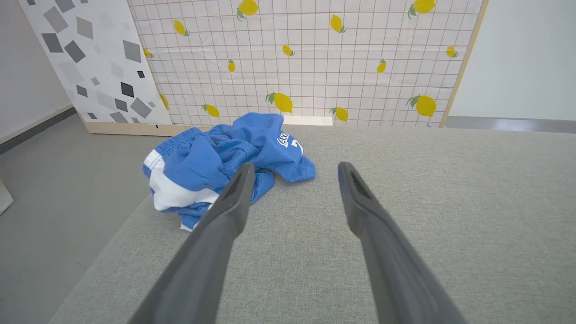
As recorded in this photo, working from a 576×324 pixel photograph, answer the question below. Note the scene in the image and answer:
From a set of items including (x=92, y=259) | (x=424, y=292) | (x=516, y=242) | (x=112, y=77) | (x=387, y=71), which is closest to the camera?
(x=424, y=292)

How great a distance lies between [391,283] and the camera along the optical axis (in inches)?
2.39

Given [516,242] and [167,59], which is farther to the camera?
[167,59]

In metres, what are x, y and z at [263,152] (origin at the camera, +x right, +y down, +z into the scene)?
(-0.031, -0.002, 0.300)

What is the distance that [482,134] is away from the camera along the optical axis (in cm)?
40.0

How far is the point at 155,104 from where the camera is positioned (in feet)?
3.409

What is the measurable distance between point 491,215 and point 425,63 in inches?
28.59

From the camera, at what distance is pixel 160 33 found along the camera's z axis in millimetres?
851

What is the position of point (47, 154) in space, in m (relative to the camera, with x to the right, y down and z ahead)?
(-1.246, 0.005, 1.102)

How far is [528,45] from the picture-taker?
2.798 ft

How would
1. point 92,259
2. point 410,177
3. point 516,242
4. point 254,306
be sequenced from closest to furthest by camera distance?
point 254,306, point 516,242, point 410,177, point 92,259

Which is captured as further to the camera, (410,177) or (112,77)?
(112,77)

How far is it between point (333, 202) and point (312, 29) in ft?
2.333

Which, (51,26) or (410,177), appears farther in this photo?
(51,26)

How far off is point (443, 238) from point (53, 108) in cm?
201.2

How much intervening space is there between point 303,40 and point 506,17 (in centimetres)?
81.1

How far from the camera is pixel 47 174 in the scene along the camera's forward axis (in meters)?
0.975

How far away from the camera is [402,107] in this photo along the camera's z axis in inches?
35.26

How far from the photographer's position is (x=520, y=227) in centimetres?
23.3

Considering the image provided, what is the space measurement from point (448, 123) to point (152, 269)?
1.312 meters

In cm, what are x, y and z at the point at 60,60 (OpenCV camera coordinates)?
(-103.7, -42.8, 96.5)

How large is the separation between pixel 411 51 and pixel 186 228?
0.886 meters

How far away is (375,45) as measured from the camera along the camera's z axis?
784mm
